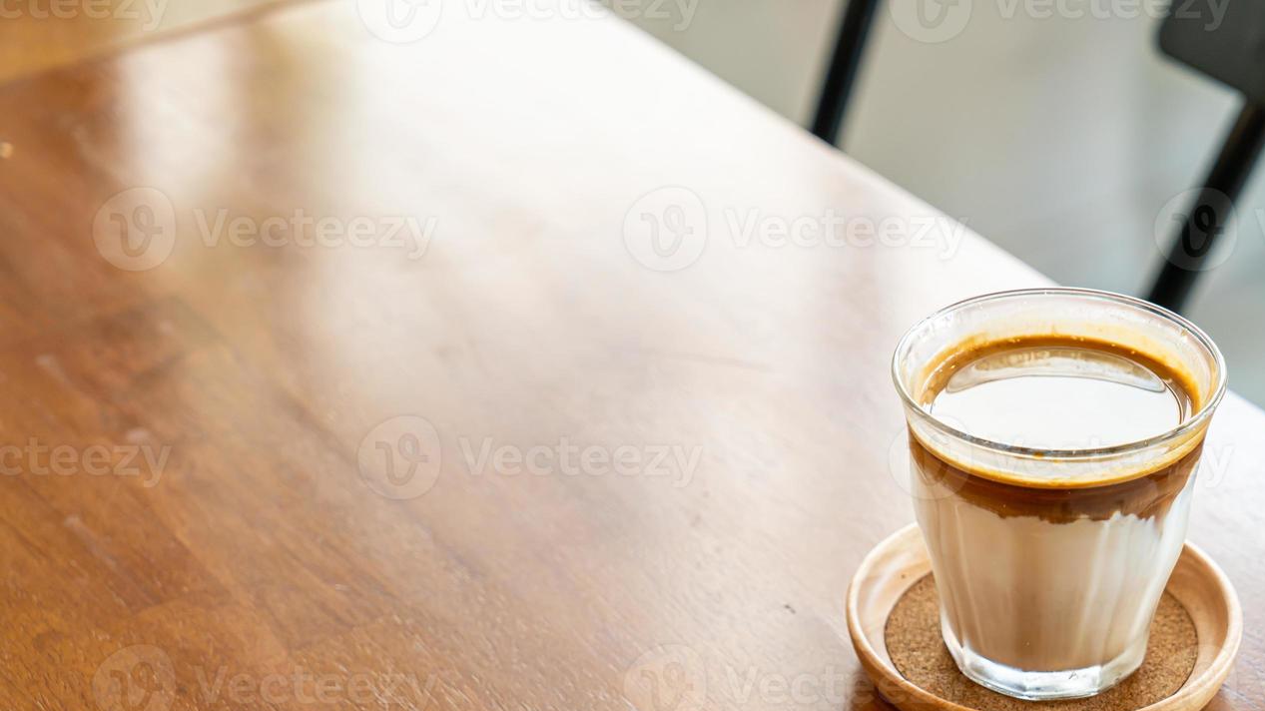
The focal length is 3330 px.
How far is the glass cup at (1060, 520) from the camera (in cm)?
90.2
